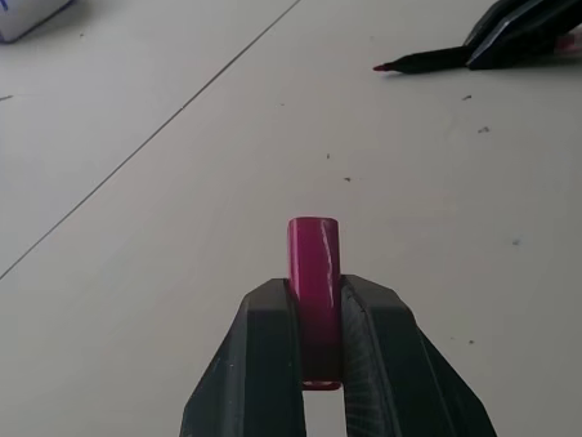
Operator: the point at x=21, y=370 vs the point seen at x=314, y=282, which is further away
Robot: the point at x=21, y=370
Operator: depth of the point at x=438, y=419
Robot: 62 millimetres
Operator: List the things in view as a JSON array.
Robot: ["black gripper fingers", "shiny magenta cylindrical object", "black marker with a red tip", "white object with blue marks", "white surface"]
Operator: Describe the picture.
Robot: Black gripper fingers hold a shiny magenta cylindrical object above a white surface with a dark line and small specks, with a black red-tipped marker at the upper right.
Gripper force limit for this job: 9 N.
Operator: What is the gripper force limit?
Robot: The gripper force limit is 9 N.
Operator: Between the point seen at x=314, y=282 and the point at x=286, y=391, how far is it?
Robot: 33 millimetres
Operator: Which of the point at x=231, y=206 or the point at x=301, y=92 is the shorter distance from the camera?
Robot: the point at x=231, y=206
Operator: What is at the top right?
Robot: It is a black marker with a red tip.
